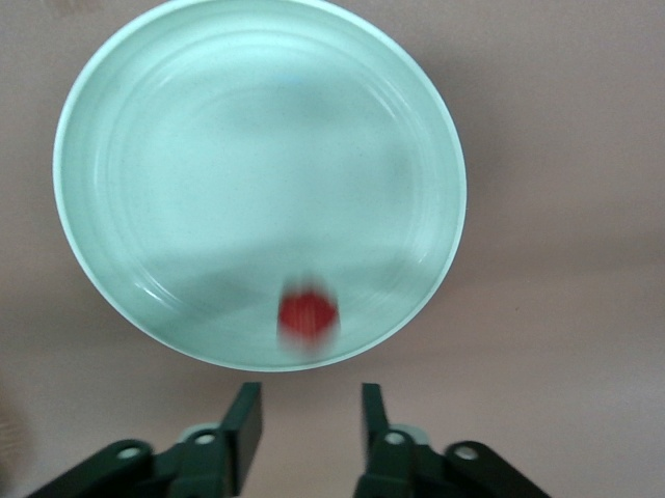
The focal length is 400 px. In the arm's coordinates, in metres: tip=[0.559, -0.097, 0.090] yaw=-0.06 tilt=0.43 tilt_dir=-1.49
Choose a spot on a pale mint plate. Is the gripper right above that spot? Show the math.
Pale mint plate: pixel (253, 145)
Where the gripper would land: (308, 304)
Error right in the image ≈ -0.022 m
Error up in the image ≈ 0.083 m
Image right, in the arm's axes = (cos(yaw), sin(yaw)) = (cos(-0.06), sin(-0.06)) = (0.998, -0.060)
Image up, in the arm's axes = (-sin(yaw), cos(yaw)) = (0.060, 0.998)
Move = error right × image right + error up × image up = -0.022 × (0.998, -0.060) + 0.083 × (0.060, 0.998) = (-0.017, 0.084) m
New position = tip + move = (0.559, -0.097) + (-0.017, 0.084) = (0.542, -0.013) m
Distance to move = √((-0.017)² + 0.084²) = 0.086 m
Lined up (within 0.02 m)? 0.086 ≥ 0.02, so no
